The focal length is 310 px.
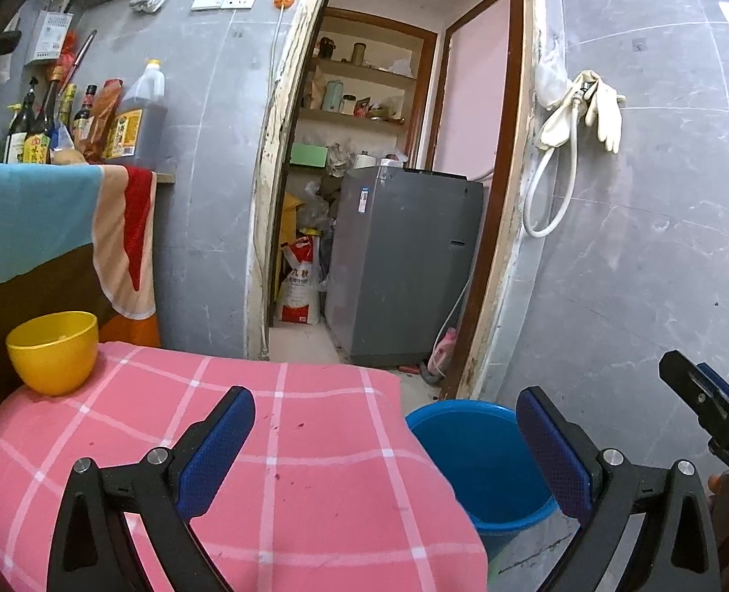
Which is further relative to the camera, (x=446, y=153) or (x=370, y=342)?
(x=446, y=153)

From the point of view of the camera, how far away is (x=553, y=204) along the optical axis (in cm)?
81.1

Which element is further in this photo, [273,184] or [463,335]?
[463,335]

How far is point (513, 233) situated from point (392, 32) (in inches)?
70.01

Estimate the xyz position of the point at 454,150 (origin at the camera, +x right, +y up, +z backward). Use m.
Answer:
(0.474, 0.789, -1.501)

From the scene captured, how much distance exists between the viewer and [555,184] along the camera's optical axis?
79.9 centimetres

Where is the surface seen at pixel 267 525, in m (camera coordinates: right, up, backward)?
(-0.072, -0.163, -0.171)

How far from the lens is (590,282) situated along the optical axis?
0.68 meters

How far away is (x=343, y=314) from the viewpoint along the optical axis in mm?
1361

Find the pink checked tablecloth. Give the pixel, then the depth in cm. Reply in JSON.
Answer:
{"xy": [305, 466], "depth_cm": 23.8}

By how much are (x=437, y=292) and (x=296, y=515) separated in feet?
3.79

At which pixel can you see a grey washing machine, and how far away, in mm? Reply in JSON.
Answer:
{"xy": [406, 273], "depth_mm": 1203}

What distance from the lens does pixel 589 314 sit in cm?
67.3

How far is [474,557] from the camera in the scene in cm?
16.7

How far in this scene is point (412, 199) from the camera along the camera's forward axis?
1114 millimetres

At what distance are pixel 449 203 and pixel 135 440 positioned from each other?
3.968 feet

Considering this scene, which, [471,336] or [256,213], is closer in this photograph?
[256,213]

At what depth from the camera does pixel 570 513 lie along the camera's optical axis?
5.5 centimetres

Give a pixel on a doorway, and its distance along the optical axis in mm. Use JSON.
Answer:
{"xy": [381, 212], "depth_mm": 1096}

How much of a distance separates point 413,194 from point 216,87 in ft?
2.57

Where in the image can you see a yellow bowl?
(53, 352)
